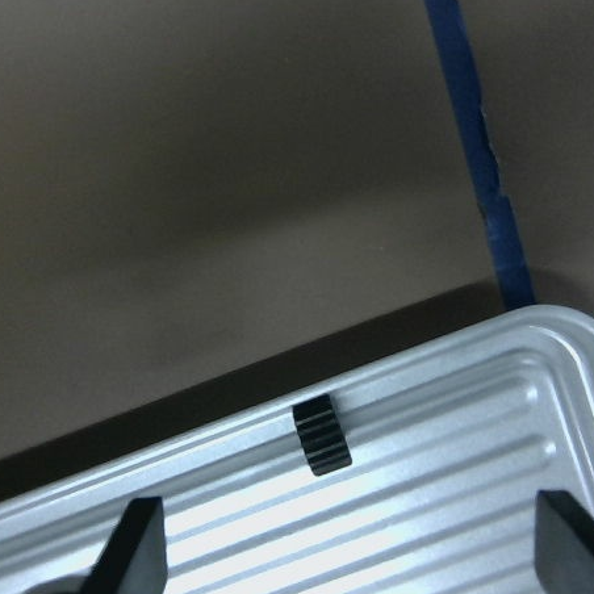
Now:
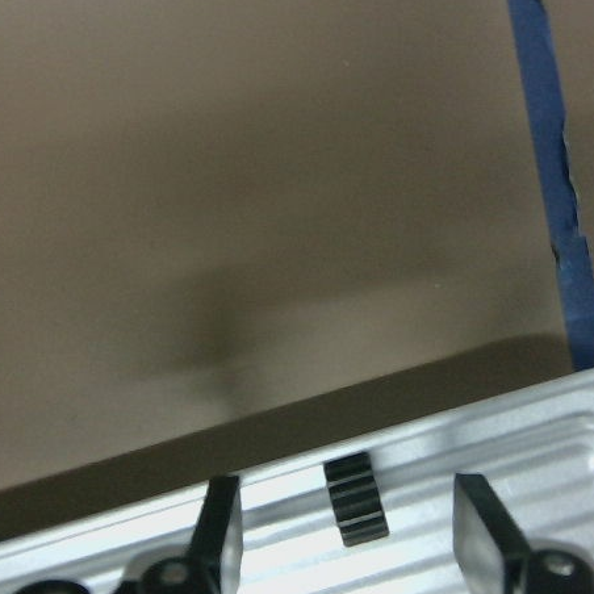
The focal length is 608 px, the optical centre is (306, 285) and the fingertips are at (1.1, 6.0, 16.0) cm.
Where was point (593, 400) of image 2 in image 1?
[525, 337]
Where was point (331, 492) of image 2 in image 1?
[299, 430]
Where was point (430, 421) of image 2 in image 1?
[382, 364]
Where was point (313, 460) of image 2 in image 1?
[283, 405]
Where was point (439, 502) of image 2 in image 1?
[398, 436]
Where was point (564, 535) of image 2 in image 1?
[509, 459]
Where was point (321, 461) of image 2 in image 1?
[290, 406]
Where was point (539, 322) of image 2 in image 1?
[473, 274]
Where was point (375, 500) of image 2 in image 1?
[337, 433]
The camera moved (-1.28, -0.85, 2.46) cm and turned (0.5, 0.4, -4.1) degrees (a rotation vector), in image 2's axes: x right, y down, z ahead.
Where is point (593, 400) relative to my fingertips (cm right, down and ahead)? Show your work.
Same point in image 1: (525, 337)
Lens distortion: small
Without the rotation = (525, 337) rotated by (-0.5, -0.4, 4.1) degrees = (516, 358)
Disparity in x = 516 - 593 = -77 px
Pixels from centre = 516 - 306 = 210 px
Depth = (focal length × move right - pixels from centre × move ahead) / disparity = (608 × (-1.28) - 210 × 2.46) / (-77) = (-778.24 - 516.6) / (-77) = -1294.84 / (-77) = 16.8 cm
Right of the camera = (x - centre x) × depth / focal length = (593 - 306) × 16.8 / 608 = 7.9 cm
Down from the camera = (y - centre y) × depth / focal length = (400 - 285) × 16.8 / 608 = 3.2 cm
Offset = (right, down, depth) - fingertips = (7.9, 3.2, 16.8) - (1.1, 6.0, 16.0) = (6.8, -2.8, 0.8) cm
Would the fingertips close on that exact spot? no
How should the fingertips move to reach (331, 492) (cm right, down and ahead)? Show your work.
Same point in image 1: (299, 430)
Lens distortion: small
Without the rotation = (299, 430) rotated by (-0.5, -0.4, 4.1) degrees = (284, 435)
Disparity in y = 435 - 492 = -57 px
Pixels from centre = 435 - 285 = 150 px
Depth = (focal length × move down - pixels from centre × move ahead) / disparity = (608 × (-0.85) - 150 × 2.46) / (-57) = (-516.8 - 369) / (-57) = -885.8 / (-57) = 15.5 cm
Right of the camera = (x - centre x) × depth / focal length = (331 - 306) × 15.5 / 608 = 0.6 cm
Down from the camera = (y - centre y) × depth / focal length = (492 - 285) × 15.5 / 608 = 5.3 cm
Offset = (right, down, depth) - fingertips = (0.6, 5.3, 15.5) - (1.1, 6.0, 16.0) = (-0.5, -0.7, -0.5) cm
Would the fingertips close on that exact spot? yes
